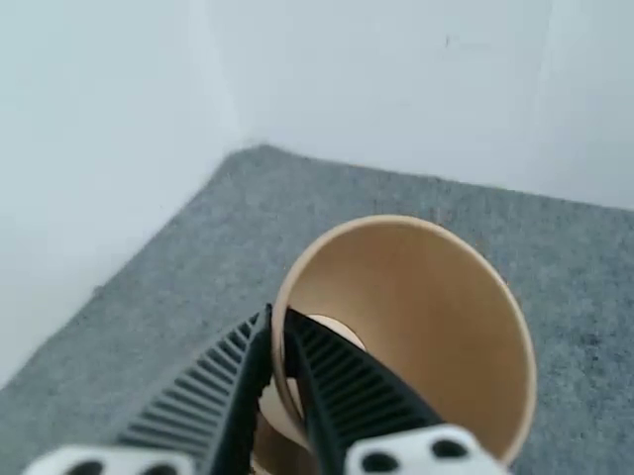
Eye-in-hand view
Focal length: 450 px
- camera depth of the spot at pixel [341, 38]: 536 mm
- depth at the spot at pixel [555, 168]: 520 mm
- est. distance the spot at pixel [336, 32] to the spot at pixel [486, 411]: 496 mm
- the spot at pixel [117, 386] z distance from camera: 415 mm
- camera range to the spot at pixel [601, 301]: 426 mm
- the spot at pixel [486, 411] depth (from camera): 141 mm
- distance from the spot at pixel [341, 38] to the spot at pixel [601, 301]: 399 mm
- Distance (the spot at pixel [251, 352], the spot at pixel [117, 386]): 369 mm
